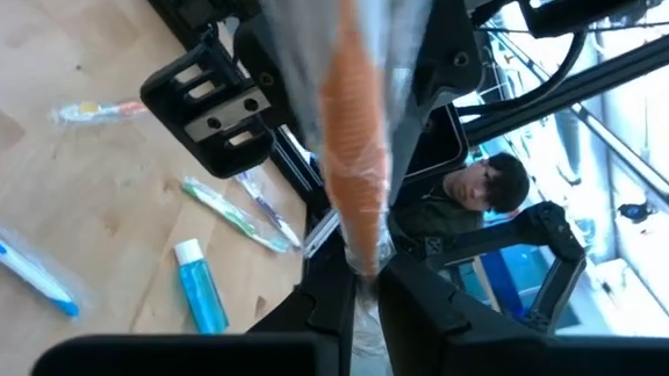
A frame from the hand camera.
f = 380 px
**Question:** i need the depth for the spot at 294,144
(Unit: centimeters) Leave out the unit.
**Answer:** 68.2

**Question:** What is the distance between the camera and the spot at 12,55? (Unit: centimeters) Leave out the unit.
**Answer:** 27.4

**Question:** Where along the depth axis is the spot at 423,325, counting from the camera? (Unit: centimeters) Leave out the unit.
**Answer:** 6.7

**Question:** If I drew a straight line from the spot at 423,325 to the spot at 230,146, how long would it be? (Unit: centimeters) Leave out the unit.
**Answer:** 14.3

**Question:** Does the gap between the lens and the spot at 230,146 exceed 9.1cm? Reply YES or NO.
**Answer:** YES

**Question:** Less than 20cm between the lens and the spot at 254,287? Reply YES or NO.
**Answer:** NO

